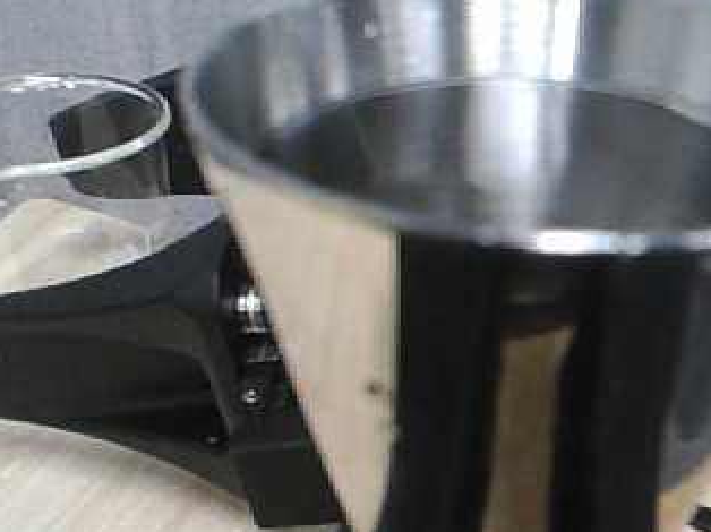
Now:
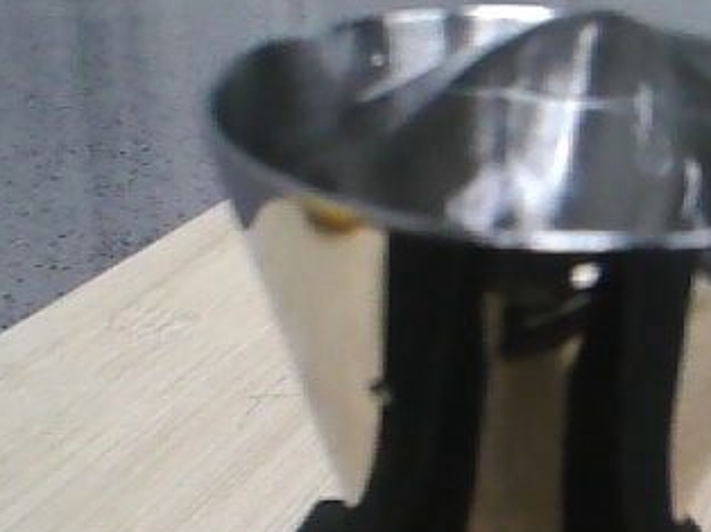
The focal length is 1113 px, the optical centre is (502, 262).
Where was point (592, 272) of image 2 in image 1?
moved
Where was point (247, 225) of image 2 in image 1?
moved
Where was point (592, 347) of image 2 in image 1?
moved
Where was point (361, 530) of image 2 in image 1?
on the gripper
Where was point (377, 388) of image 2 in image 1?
moved
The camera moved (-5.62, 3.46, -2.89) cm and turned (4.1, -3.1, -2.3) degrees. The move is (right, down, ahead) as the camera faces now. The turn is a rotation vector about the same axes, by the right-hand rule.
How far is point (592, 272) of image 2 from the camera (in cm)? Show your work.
Match in image 1: it moved, so can't triangulate
Depth ≈ 6.3 cm
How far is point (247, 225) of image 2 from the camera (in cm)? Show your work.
Match in image 1: it moved, so can't triangulate
Depth ≈ 7.7 cm
